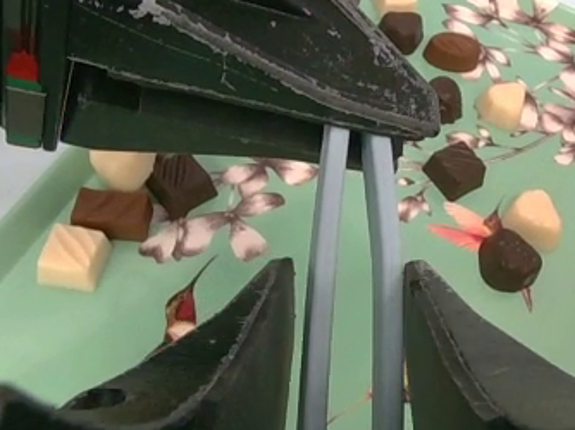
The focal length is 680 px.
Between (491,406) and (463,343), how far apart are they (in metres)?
0.023

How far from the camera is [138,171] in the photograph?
13.24 inches

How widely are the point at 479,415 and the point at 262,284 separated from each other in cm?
6.6

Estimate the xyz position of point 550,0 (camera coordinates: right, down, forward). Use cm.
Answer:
(18.5, -15.1, 45.6)

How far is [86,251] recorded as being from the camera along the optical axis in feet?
1.028

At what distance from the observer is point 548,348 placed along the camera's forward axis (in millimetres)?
322

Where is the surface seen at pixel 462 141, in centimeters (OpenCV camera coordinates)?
(9.8, -4.1, 37.1)

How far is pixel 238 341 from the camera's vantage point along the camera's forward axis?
99 millimetres

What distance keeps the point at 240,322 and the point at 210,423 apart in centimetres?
3.9

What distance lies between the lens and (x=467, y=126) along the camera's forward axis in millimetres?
399

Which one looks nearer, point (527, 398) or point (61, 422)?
point (61, 422)

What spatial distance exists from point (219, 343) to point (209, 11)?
7.6 centimetres

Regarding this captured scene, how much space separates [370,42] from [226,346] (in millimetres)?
89

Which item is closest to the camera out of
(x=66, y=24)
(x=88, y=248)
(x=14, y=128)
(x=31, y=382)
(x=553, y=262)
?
(x=66, y=24)

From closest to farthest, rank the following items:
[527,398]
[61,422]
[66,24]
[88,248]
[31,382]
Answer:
1. [61,422]
2. [527,398]
3. [66,24]
4. [31,382]
5. [88,248]

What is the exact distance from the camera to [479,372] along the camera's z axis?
8.4 centimetres

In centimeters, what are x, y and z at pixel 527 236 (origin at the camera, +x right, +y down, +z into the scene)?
(12.8, 1.2, 35.0)

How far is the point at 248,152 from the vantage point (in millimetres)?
162

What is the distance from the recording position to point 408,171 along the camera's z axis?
37.5cm

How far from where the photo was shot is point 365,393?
0.302 meters

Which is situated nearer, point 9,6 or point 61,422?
point 61,422

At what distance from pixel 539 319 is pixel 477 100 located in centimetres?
14.6

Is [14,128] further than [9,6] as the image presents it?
Yes
